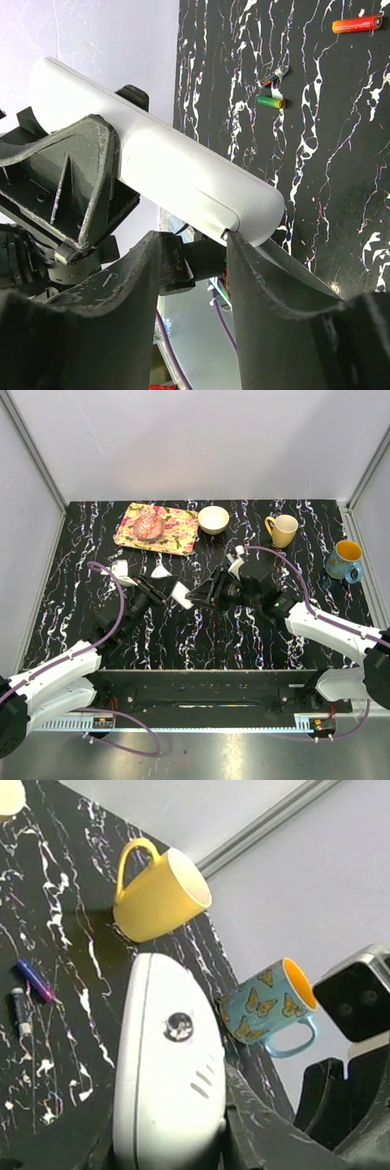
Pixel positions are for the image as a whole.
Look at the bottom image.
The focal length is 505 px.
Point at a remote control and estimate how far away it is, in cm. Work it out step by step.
Position in the image: (169, 1066)
Opposite edges: (112, 1130), (220, 1135)
Span in pixels = √((220 − 112)² + (1135 − 1130)²) = 108 px
True span ≈ 2.0 cm
Depth = focal length × true span ÷ span in pixels = 505 × 2.0 ÷ 108 = 9.4 cm
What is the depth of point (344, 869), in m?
0.830
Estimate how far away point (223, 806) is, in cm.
85.5
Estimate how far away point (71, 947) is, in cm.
52.2
